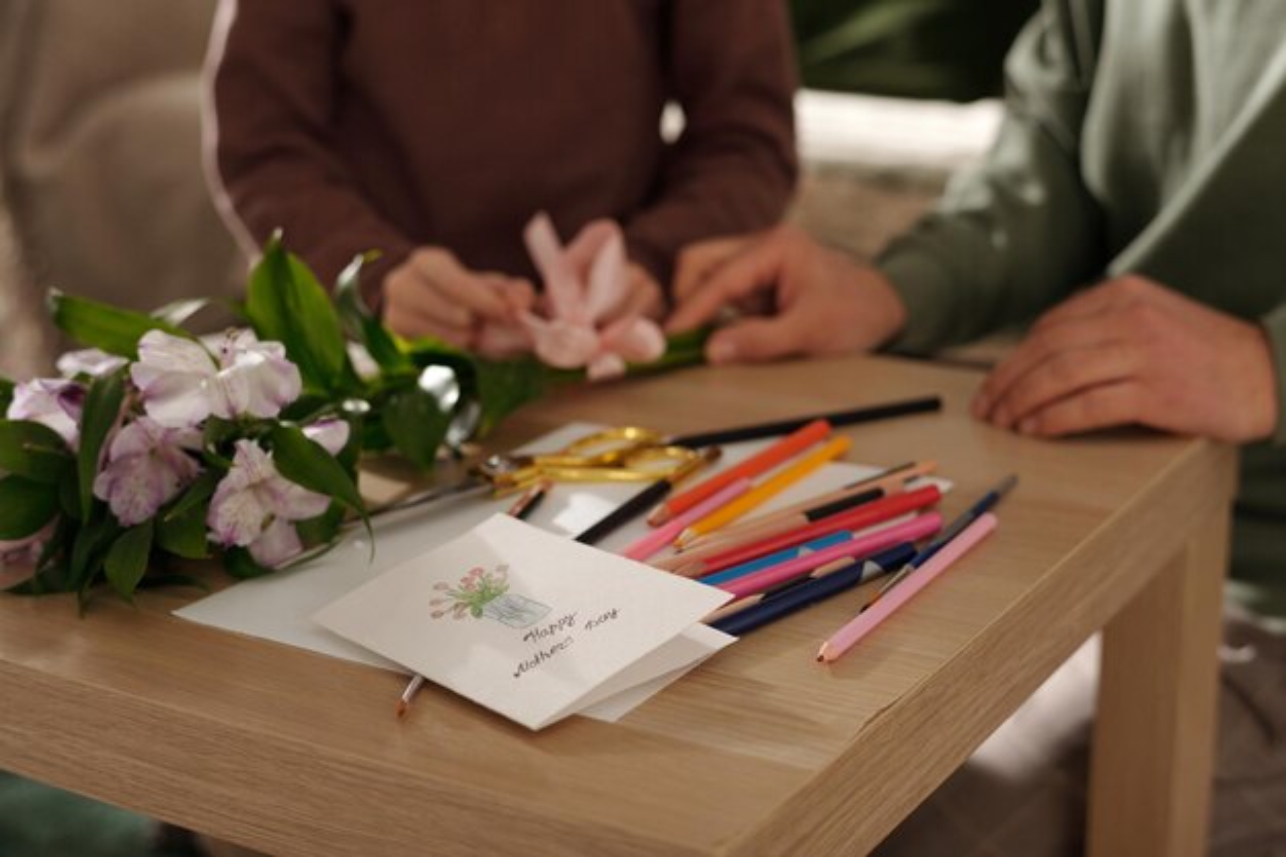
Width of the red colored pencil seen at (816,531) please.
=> 0.3 in.
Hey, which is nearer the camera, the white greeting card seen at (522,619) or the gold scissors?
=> The white greeting card.
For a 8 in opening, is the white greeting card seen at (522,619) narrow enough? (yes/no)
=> Yes.
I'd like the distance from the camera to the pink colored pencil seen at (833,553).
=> 45.4 in.
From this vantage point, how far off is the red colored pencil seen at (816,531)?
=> 46.5 in.
